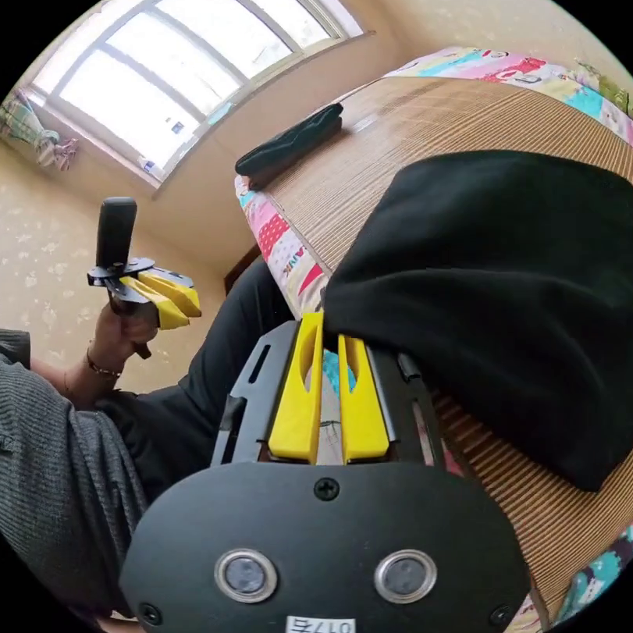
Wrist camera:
1. The spot at pixel (x=202, y=292) — depth?
1: 1379 mm
2: 2498 mm
3: 761 mm
4: 4525 mm
1
2. how far apart the spot at pixel (x=202, y=292) and the spot at pixel (x=423, y=485)
1: 571 mm
2: 1573 mm
3: 344 mm
4: 948 mm
2
3. From the spot at pixel (x=279, y=314), how far is the spot at pixel (x=392, y=416)?
1: 369 mm
2: 181 mm
1
4. Depth ordering question: the spot at pixel (x=279, y=314) in front of the spot at pixel (x=423, y=485) relative to the camera?
1: No
2: Yes
1
5. Estimate the camera's range to the spot at pixel (x=197, y=484).
1: 81 mm
2: 22 mm
3: 156 mm
4: 43 mm
4
